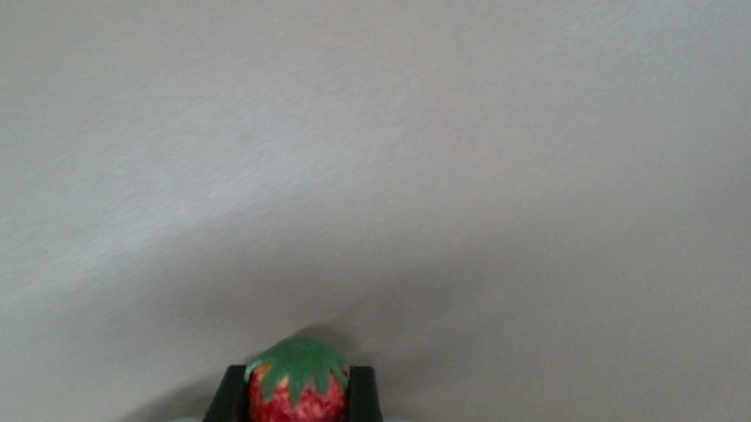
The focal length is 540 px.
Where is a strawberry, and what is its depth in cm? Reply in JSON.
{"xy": [298, 413], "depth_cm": 13.1}
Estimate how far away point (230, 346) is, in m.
0.166
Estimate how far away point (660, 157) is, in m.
0.186
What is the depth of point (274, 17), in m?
0.175
